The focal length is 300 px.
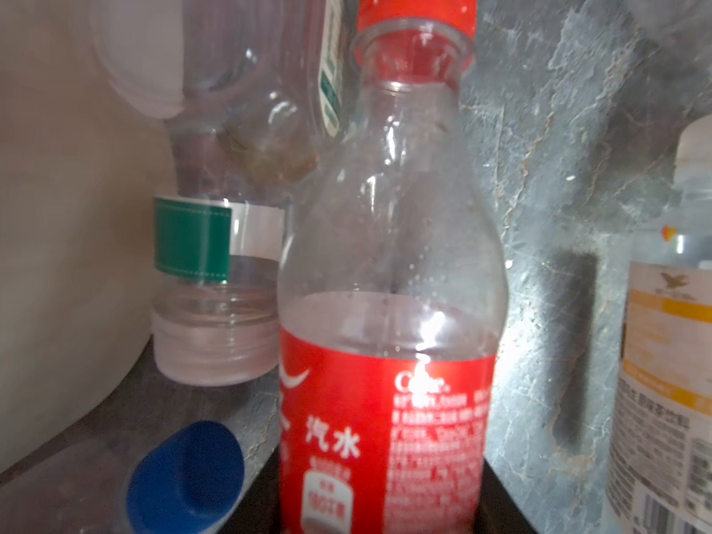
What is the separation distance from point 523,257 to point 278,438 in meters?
0.129

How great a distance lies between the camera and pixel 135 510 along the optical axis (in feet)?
0.310

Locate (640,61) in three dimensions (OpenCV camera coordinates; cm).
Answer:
(10.4, -7.0, 10.3)

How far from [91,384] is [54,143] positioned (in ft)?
0.268

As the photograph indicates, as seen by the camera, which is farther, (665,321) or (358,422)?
(665,321)

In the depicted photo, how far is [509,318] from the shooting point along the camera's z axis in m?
0.119

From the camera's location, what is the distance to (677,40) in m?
0.101

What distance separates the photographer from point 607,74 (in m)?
0.105

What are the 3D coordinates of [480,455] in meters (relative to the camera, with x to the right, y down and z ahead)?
(0.026, 0.036, 0.060)

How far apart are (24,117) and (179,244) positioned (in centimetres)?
4.2

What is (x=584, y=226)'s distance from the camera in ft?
0.368

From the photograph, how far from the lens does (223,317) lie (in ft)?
0.282

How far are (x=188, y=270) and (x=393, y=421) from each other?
63mm

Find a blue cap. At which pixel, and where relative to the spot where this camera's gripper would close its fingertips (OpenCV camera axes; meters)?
(184,471), offset (-0.058, 0.009, 0.003)

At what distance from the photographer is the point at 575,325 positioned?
117 millimetres

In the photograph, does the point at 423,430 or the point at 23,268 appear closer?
the point at 423,430

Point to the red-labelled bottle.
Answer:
(384, 323)

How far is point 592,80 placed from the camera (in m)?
0.106

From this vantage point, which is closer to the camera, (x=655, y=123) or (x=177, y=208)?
(x=177, y=208)
